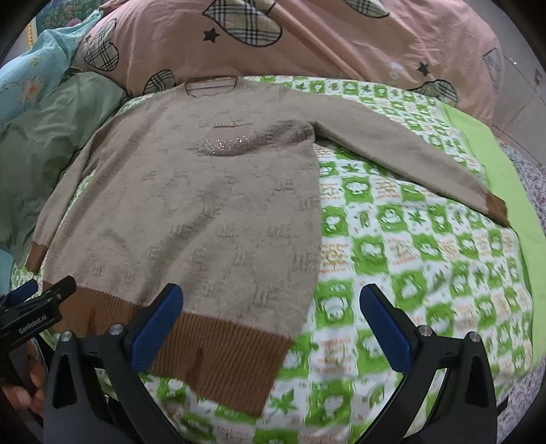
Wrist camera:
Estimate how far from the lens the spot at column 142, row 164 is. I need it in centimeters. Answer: 32.2
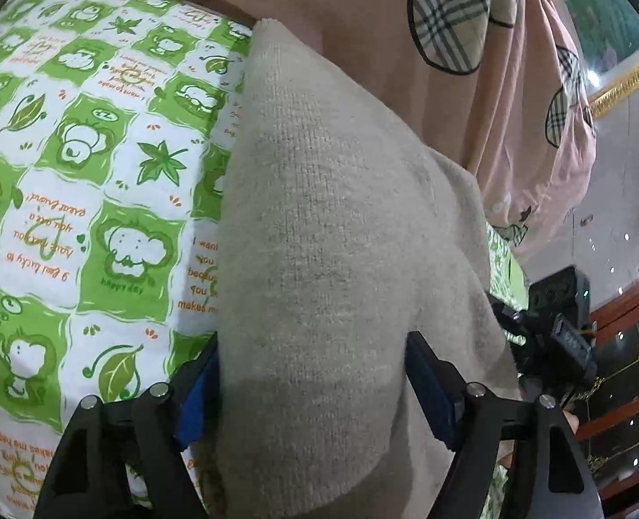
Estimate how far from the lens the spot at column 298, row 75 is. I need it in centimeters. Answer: 11.0
